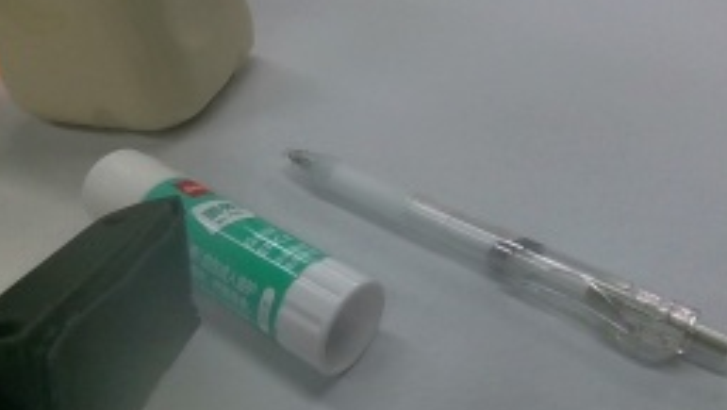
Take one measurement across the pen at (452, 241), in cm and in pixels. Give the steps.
Real size ≈ 13.8 cm
Edge pixels: (299, 176), (725, 358)
Size in the image = √((725 - 299)² + (358 - 176)²) = 463 px
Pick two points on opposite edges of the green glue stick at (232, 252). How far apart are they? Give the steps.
Real size ≈ 2.5 cm
Edge pixels: (204, 298), (255, 216)
Size in the image = √((255 - 204)² + (298 - 216)²) = 97 px
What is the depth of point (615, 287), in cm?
16.2
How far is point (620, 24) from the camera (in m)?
0.295
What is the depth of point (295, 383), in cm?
15.0
